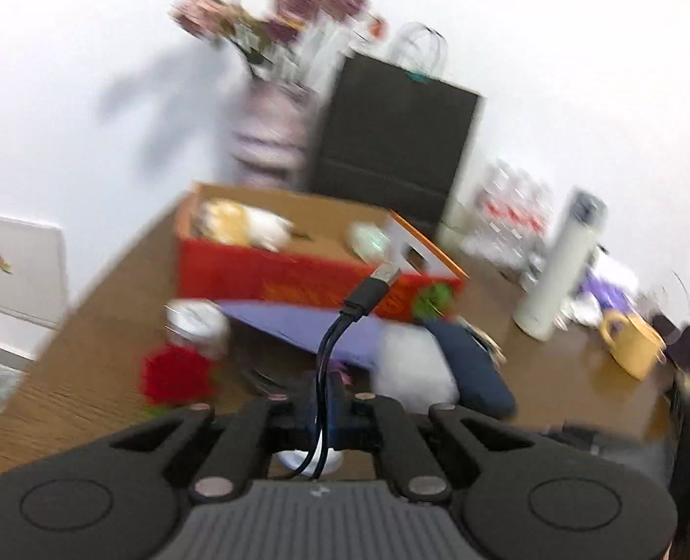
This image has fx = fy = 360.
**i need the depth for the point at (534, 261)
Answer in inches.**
About 31.1 inches.

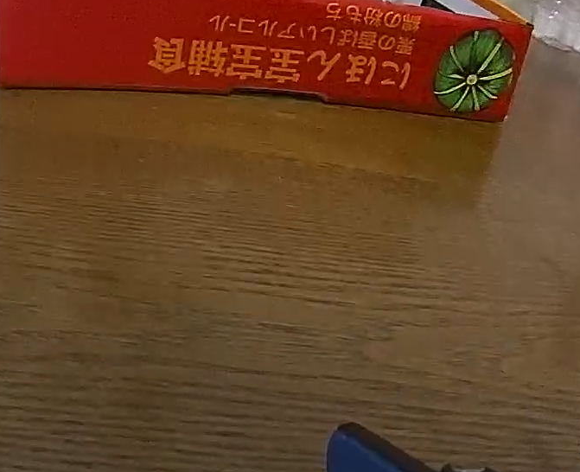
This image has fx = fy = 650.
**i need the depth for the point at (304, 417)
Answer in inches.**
About 7.1 inches.

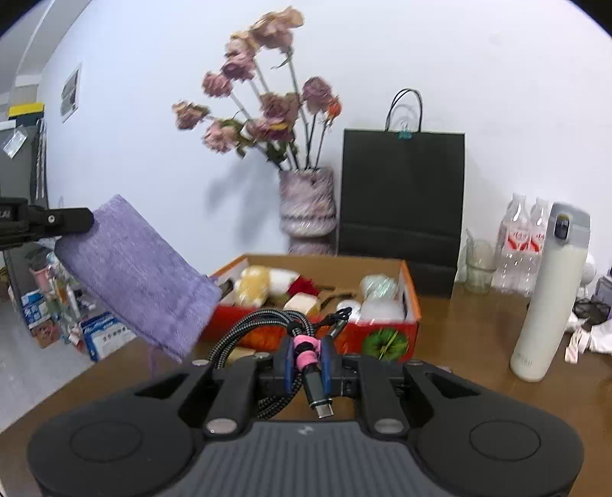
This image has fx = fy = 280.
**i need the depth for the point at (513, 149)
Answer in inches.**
About 17.7 inches.

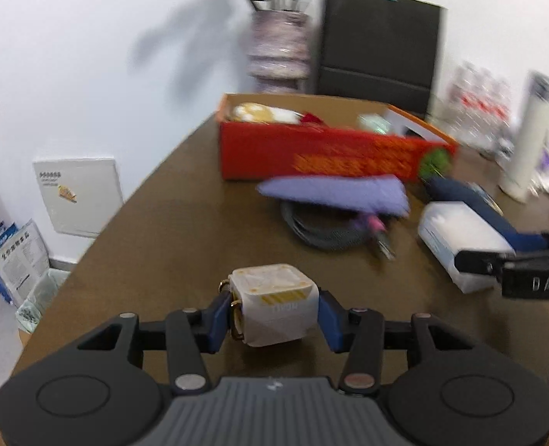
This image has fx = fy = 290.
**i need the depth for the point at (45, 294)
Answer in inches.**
About 26.2 inches.

